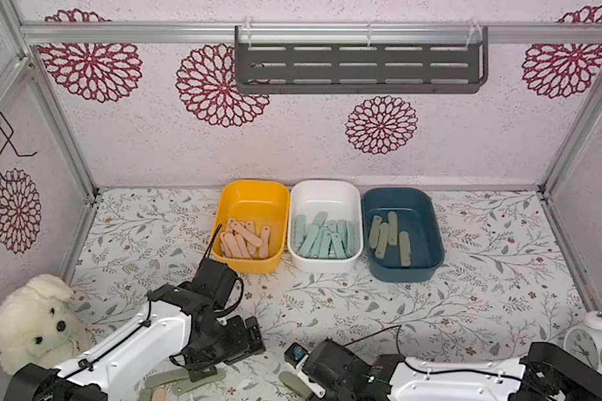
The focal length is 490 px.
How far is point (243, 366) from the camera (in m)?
0.939
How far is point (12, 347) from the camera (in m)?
0.763
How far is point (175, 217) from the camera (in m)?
1.181
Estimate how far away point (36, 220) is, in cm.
104.7
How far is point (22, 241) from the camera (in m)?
0.992
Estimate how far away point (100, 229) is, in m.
1.166
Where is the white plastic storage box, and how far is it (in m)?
(340, 200), 1.170 m
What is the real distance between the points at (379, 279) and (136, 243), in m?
0.565
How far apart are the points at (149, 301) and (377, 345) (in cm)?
50.7
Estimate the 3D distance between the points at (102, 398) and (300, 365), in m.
0.324
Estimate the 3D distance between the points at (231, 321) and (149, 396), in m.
0.232
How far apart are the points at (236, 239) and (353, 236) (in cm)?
27.1
